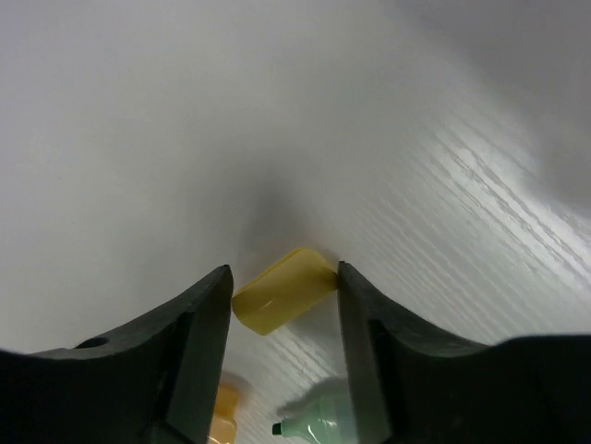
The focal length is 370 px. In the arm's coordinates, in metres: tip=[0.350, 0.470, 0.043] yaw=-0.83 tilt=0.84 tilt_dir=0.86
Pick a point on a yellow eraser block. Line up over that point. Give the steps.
Yellow eraser block: at (302, 277)
Going straight down, the gripper lands at: (284, 271)
Offset right in the picture ≈ 0.008 m
Offset up in the picture ≈ 0.000 m
Picture right, in the arm's axes = (cos(yaw), sin(yaw)) = (cos(-0.83), sin(-0.83)) = (0.675, -0.738)
Picture up, in the arm's axes = (-sin(yaw), cos(yaw)) = (0.738, 0.675)
Move = offset right × picture right + offset up × picture up = 0.008 × (0.675, -0.738) + 0.000 × (0.738, 0.675) = (0.005, -0.006) m
Goal = tip + move = (0.350, 0.470) + (0.005, -0.006) = (0.355, 0.464) m
Length of the move = √(0.005² + (-0.006)²) = 0.008 m
Lined up to begin with (within 0.02 m)? 0.008 < 0.02, so yes
